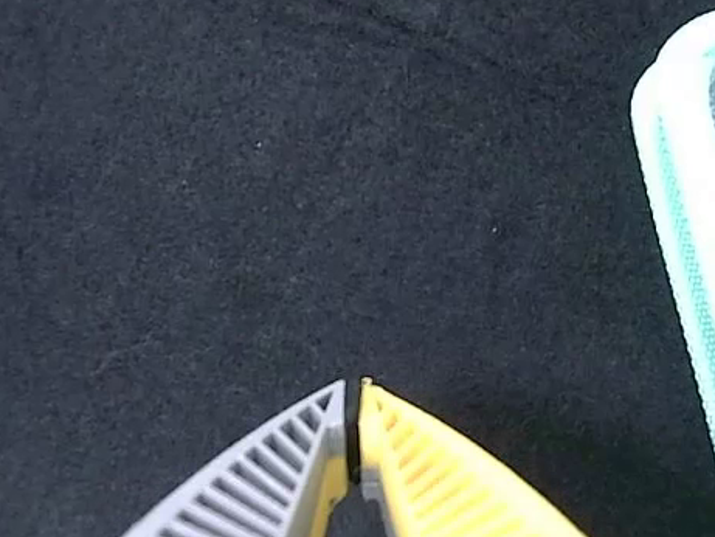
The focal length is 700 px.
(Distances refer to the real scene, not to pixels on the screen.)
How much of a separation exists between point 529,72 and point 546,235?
42 millimetres

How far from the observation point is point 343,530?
0.466ft

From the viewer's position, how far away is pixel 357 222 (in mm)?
162

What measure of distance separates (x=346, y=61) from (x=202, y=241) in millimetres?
57

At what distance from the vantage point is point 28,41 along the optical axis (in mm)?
183

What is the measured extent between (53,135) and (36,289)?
0.125 feet

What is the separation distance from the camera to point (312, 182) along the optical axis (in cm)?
16.6

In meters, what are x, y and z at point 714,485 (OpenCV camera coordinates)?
(0.073, 0.044, 0.140)

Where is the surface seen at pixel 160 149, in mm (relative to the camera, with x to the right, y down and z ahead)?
(-47, -28, 171)

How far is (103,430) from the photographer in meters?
0.152

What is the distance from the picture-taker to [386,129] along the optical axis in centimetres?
16.9

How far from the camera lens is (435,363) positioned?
15.1 cm

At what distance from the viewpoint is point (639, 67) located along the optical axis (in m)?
0.170

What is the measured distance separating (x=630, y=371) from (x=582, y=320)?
15 mm

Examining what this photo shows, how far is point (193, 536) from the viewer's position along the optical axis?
0.090 meters

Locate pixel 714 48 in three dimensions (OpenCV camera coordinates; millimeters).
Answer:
(77, -48, 151)

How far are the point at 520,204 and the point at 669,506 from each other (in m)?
0.071

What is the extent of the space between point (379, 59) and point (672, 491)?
0.388 feet
